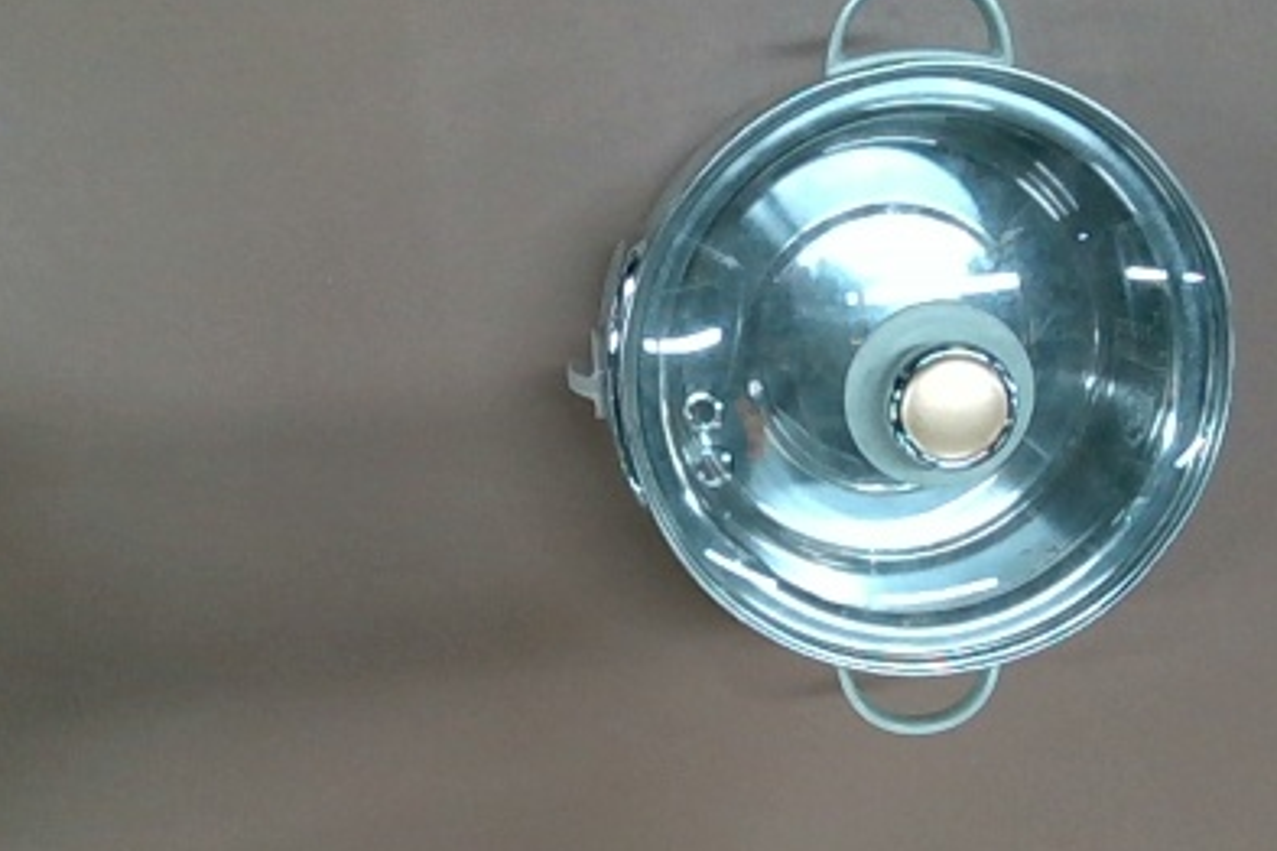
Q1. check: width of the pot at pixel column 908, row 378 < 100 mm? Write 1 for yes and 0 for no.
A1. 0

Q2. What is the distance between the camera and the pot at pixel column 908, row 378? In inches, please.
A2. I'd say 17.3 in.

